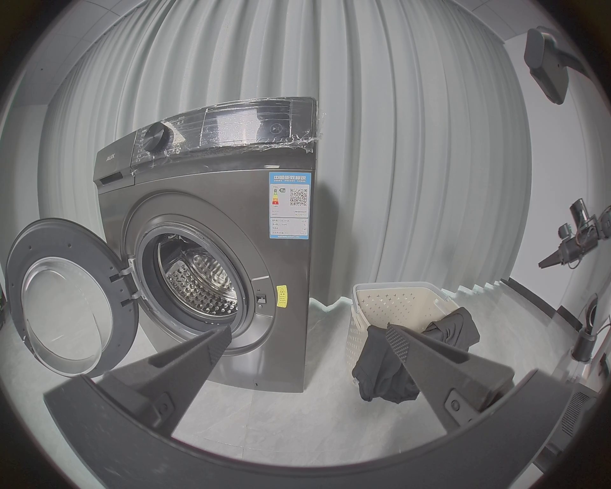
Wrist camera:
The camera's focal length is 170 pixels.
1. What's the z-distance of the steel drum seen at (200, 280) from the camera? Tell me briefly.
60.8 centimetres from the camera.
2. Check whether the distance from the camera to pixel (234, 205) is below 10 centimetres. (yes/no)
No.
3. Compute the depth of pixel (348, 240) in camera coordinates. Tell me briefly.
It's roughly 90.8 centimetres from the lens.
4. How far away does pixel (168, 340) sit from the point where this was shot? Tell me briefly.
Pixel (168, 340) sits about 40.1 centimetres away.
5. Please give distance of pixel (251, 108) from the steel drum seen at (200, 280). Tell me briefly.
Just about 64.7 centimetres.
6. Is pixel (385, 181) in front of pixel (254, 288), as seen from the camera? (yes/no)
No.
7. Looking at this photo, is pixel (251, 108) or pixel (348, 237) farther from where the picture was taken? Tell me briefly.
My answer is pixel (348, 237).
